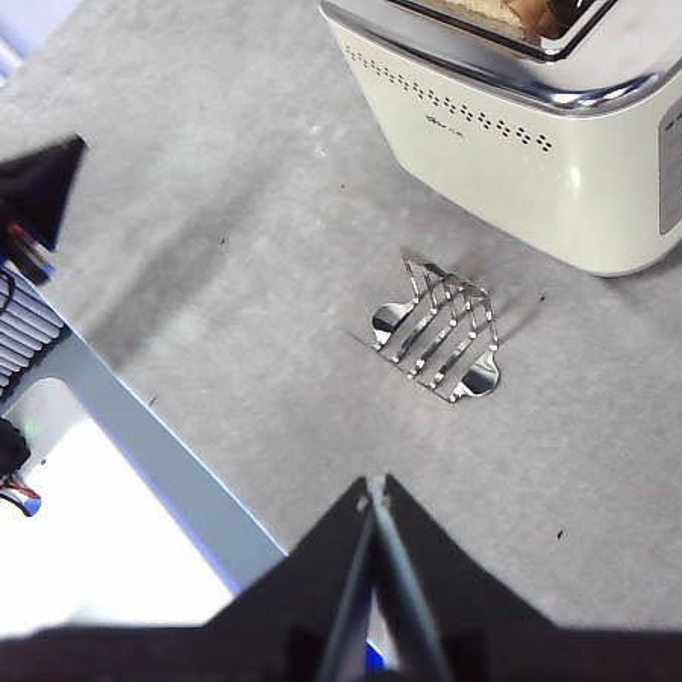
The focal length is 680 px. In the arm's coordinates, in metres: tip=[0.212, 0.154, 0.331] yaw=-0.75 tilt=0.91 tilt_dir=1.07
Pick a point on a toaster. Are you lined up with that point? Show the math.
Toaster: at (591, 140)
Going straight down, the gripper lands at: (539, 671)
Offset right in the picture ~ 0.064 m
Offset up in the picture ~ 0.225 m
Picture right, in the arm's axes = (cos(yaw), sin(yaw)) = (cos(-0.75), sin(-0.75)) = (0.732, -0.682)
Picture up, in the arm's axes = (-sin(yaw), cos(yaw)) = (0.682, 0.732)
Move = offset right * picture right + offset up * picture up = 0.064 * (0.732, -0.682) + 0.225 * (0.682, 0.732) = (0.200, 0.121) m
New position = tip + move = (0.212, 0.154) + (0.200, 0.121) = (0.412, 0.275) m
Length of the move = sqrt(0.200**2 + 0.121**2) = 0.234 m
Lined up (within 0.02 m)? 0.234 >= 0.02, so no
